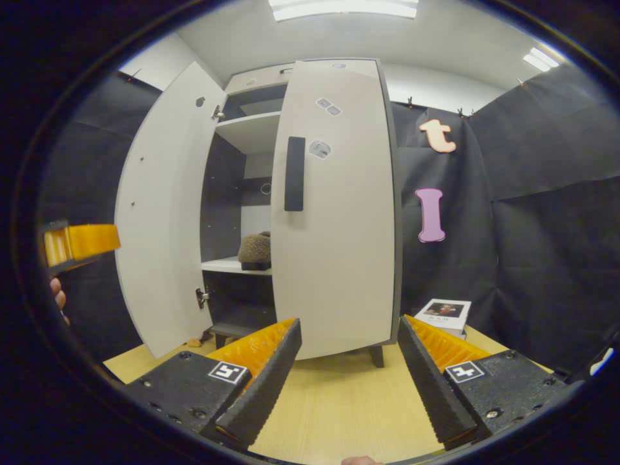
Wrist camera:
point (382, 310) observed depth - 0.41 meters
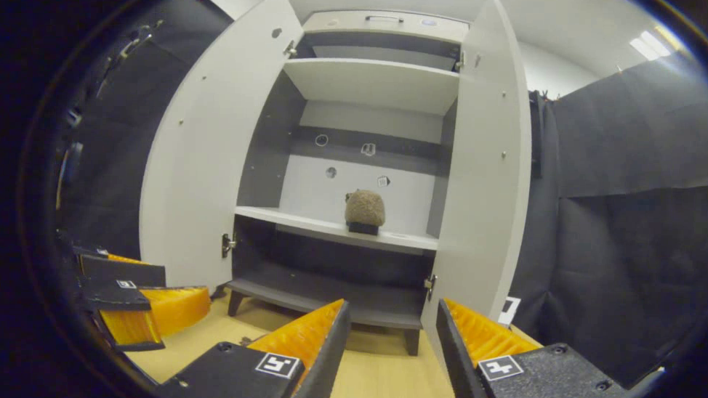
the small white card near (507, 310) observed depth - 0.51 meters
